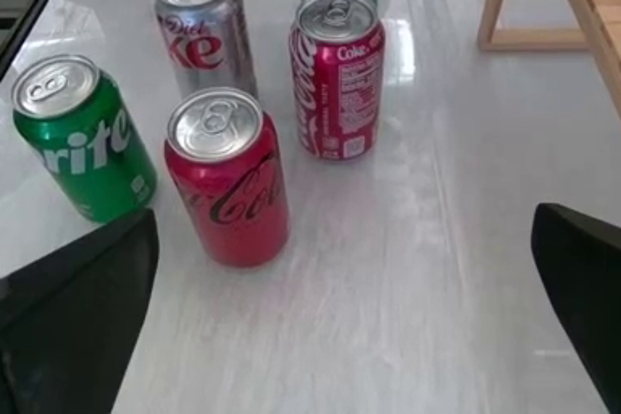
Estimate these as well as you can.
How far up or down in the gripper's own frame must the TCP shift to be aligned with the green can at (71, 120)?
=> Down 3.8 centimeters
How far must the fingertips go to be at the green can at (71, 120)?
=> Around 25.1 centimeters
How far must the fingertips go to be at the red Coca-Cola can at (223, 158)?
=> Around 17.6 centimeters
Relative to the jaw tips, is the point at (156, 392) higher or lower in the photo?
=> Lower
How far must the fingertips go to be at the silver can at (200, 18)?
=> Around 29.2 centimeters
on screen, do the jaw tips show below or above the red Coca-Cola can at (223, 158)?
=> Below
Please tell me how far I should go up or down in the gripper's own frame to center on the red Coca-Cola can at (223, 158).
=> Down 4.7 centimeters
